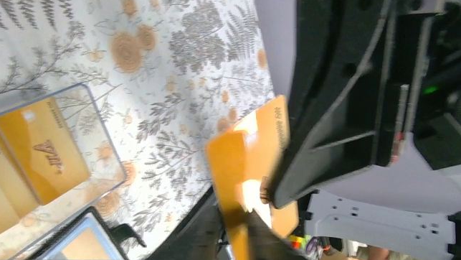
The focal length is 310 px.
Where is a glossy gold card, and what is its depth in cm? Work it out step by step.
Pixel: (33, 128)
Endpoints: (23, 108), (64, 192)
Apparent span = sqrt((64 - 23)^2 + (192 - 108)^2) = 93 px
Real span ≈ 8.1 cm
Distance = focal length * real span / apparent span = 310 * 8.1 / 93 = 27.0 cm
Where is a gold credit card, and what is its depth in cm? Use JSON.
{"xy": [244, 151], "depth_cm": 13.9}
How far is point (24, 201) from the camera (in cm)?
26.0
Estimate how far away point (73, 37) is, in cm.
30.5
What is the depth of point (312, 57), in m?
0.173
